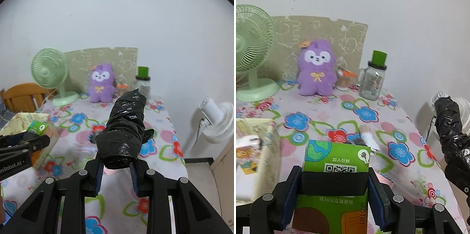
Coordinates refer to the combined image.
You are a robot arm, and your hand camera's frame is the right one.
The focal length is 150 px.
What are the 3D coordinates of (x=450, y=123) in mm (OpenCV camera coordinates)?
(121, 5, 152)

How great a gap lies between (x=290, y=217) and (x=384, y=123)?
41.3 cm

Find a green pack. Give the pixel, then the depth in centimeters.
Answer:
[334,189], 9.3 centimeters

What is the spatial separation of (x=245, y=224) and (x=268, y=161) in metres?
0.132

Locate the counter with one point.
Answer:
(401, 112)

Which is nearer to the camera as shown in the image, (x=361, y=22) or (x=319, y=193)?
(x=319, y=193)

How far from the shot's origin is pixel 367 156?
0.111m

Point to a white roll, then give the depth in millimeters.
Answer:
[368, 138], 350 millimeters

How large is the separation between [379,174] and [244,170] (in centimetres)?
26.5

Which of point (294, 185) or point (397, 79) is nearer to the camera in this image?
point (294, 185)

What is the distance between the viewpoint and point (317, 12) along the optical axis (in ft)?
1.465

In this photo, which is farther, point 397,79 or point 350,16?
point 397,79

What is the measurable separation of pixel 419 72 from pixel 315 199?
0.773 meters

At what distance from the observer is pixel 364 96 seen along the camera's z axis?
56.1 centimetres

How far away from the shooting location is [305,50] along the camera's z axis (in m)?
0.472

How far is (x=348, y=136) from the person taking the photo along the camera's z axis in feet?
1.208

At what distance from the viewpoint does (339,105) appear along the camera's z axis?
482 millimetres

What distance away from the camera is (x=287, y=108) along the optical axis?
0.413 m

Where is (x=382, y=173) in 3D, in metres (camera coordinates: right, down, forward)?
(0.067, 0.119, 0.295)

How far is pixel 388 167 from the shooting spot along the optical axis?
31.2 cm
